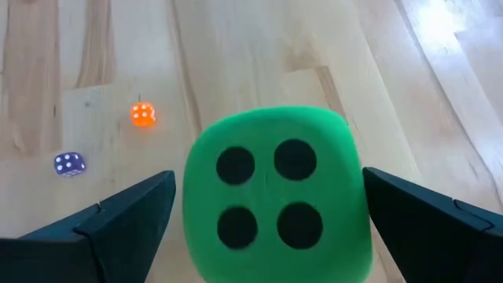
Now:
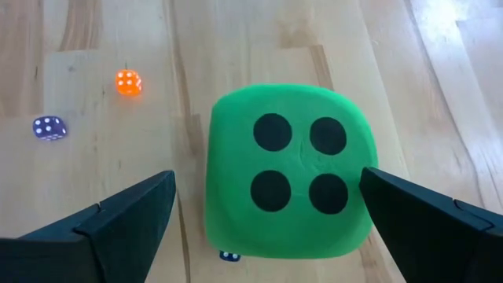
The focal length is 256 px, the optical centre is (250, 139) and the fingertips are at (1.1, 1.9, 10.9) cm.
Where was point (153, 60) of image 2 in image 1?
[165, 90]
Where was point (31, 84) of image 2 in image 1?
[50, 123]
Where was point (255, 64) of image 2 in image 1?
[264, 88]
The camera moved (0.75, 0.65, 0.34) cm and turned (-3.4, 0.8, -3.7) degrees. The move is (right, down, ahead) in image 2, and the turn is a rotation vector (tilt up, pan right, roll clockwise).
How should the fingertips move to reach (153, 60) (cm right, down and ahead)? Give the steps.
Match in image 1: (165, 90)
Lens distortion: small
Without the rotation = (165, 90) rotated by (3.4, -0.8, 3.7) degrees = (164, 68)
Shift in x = 164 − 153 = 11 px
Pixels from centre = 164 − 250 = -86 px
Depth = (focal length × move right − pixels from centre × move ahead) / shift = (256 × 0.75 − (-86) × 0.34) / 11 = (192 − (-29.24)) / 11 = 221.24 / 11 = 20.1 cm
Right of the camera = (x − centre x) × depth / focal length = (153 − 250) × 20.1 / 256 = -7.6 cm
Down from the camera = (y − centre y) × depth / focal length = (60 − 139) × 20.1 / 256 = -6.2 cm
Offset = (right, down, depth) − fingertips = (-7.6, -6.2, 20.1) − (1.1, 1.9, 10.9) = (-8.7, -8.1, 9.2) cm
If I closed now, would that point be between the fingertips? no
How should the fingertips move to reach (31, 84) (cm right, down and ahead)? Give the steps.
Match in image 1: (50, 123)
Lens distortion: small
Without the rotation = (50, 123) rotated by (3.4, -0.8, 3.7) degrees = (45, 94)
Shift in x = 45 − 31 = 14 px
Pixels from centre = 45 − 250 = -205 px
Depth = (focal length × move right − pixels from centre × move ahead) / shift = (256 × 0.75 − (-205) × 0.34) / 14 = (192 − (-69.7)) / 14 = 261.7 / 14 = 18.7 cm
Right of the camera ≈ -16.2 cm
Down from the camera ≈ -4.1 cm
Offset = (right, down, depth) − fingertips = (-16.2, -4.1, 18.7) − (1.1, 1.9, 10.9) = (-17.3, -6.0, 7.8) cm
If I closed now, would that point be between the fingertips? no
